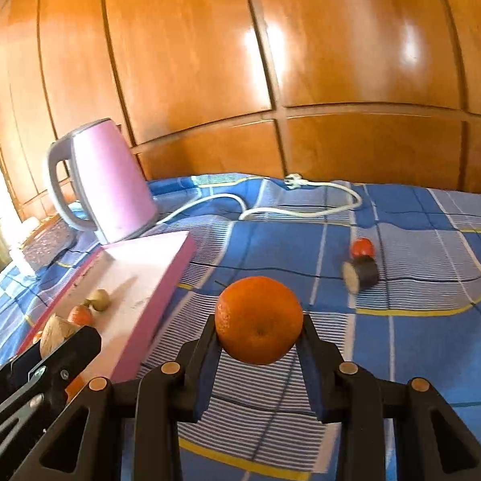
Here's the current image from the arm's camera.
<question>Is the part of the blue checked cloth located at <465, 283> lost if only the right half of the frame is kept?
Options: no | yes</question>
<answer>no</answer>
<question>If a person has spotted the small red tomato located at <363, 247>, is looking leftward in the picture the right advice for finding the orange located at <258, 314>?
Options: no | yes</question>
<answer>yes</answer>
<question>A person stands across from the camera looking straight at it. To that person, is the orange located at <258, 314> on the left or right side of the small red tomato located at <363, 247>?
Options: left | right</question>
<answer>right</answer>
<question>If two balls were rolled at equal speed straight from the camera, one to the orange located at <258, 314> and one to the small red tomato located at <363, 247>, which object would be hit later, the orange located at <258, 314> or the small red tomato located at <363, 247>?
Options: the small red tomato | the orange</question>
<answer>the small red tomato</answer>
